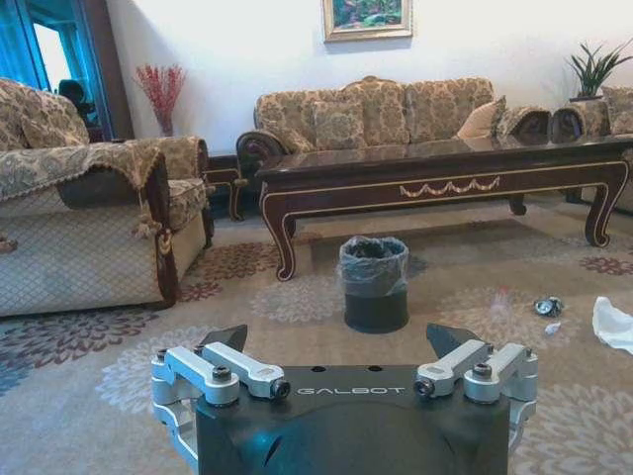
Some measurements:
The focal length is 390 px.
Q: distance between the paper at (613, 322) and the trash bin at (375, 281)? Roughly 29.1 in in a straight line.
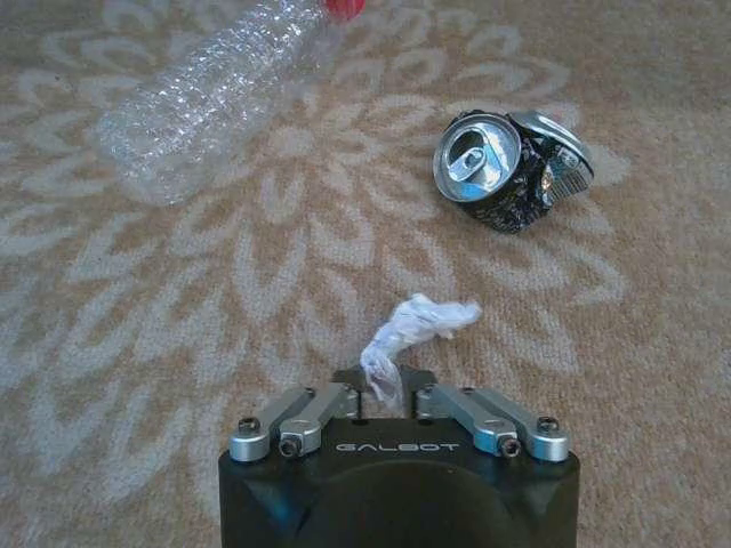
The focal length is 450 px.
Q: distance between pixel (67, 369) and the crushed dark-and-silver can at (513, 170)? Roughly 10.3 in in a straight line.
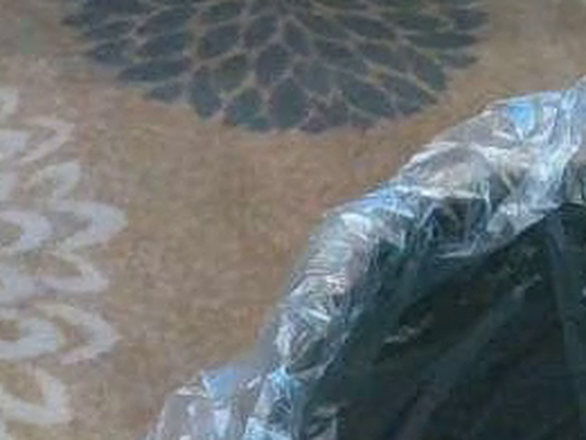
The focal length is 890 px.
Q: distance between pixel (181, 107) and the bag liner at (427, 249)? Roughly 19.7 in in a straight line.
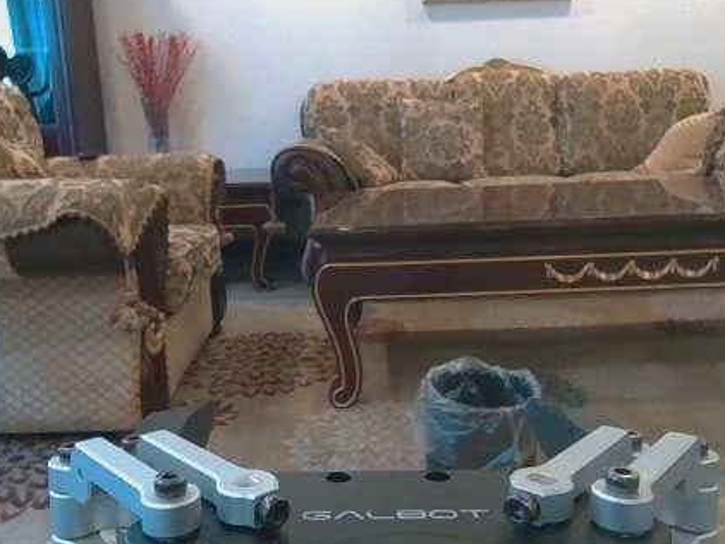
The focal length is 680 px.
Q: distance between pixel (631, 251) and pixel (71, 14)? Roughly 114.3 in in a straight line.
